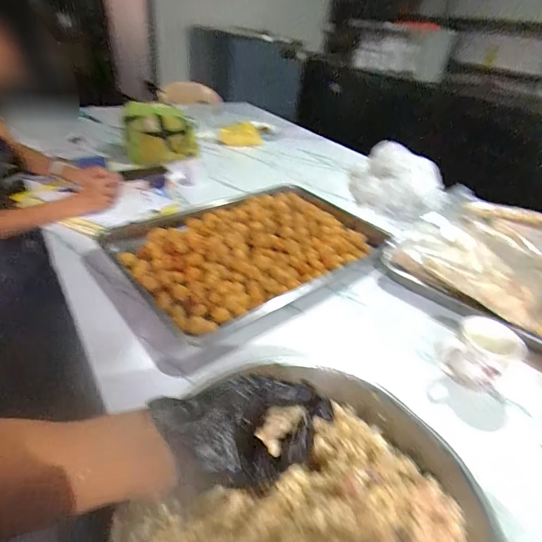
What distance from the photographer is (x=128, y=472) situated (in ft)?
0.86

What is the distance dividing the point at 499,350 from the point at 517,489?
0.19 metres

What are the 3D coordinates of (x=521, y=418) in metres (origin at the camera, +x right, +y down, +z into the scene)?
(0.376, 0.221, 0.539)

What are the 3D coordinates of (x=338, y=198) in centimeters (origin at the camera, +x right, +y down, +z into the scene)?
(23.0, -24.8, 123.1)

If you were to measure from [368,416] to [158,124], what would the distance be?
1150mm

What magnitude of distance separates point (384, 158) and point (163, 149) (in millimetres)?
773

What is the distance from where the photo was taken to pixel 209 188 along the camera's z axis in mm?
1195

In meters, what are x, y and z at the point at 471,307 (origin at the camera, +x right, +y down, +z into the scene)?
(0.386, 0.071, 0.692)

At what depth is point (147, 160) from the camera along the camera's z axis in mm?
1341

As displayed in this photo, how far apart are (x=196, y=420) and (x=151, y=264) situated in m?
0.50

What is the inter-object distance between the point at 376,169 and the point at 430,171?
0.20 m

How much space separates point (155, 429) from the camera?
0.28 m

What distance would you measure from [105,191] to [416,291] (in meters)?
0.78

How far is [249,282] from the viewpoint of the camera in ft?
2.21

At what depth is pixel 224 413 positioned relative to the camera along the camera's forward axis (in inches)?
11.16

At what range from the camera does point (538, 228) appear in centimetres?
88.0

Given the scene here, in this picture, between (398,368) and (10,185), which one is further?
(10,185)

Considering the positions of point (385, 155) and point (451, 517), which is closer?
point (451, 517)

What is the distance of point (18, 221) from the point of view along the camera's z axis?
2.748 feet

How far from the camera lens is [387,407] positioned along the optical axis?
41.3 centimetres

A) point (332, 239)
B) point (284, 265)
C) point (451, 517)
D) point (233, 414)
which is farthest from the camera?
point (332, 239)

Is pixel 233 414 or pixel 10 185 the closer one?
pixel 233 414

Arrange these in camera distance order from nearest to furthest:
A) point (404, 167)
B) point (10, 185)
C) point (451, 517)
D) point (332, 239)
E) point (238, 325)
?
point (451, 517)
point (238, 325)
point (332, 239)
point (10, 185)
point (404, 167)
